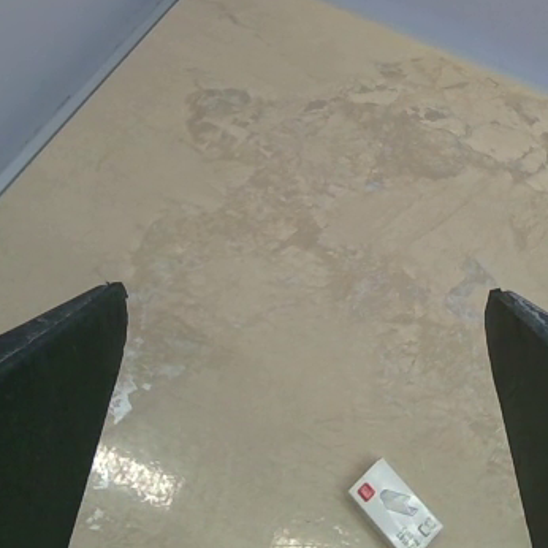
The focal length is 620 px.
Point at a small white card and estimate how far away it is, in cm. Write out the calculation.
Position in the image: (380, 491)
Edges: (364, 475), (426, 545)
Size in the image = √((426 - 364)² + (545 - 475)²) = 94 px
Real size ≈ 5.3 cm
Distance from the camera = focal length × real size / size in the image = 620 × 5.3 / 94 = 35.0 cm
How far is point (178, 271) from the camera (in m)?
0.442
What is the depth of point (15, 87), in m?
0.477
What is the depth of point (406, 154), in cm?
55.5
